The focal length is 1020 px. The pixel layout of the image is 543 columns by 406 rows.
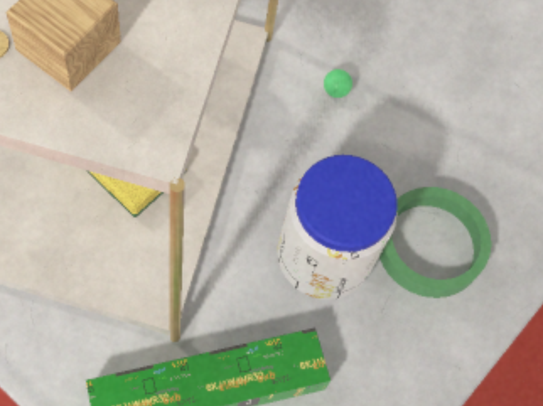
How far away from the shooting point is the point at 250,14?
988mm

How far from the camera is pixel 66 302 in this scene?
33.75 inches

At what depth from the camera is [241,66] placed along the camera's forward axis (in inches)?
37.27

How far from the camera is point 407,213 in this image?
92.4 cm

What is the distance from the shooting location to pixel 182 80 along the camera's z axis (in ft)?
1.907

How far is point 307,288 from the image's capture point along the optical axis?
86.7 centimetres
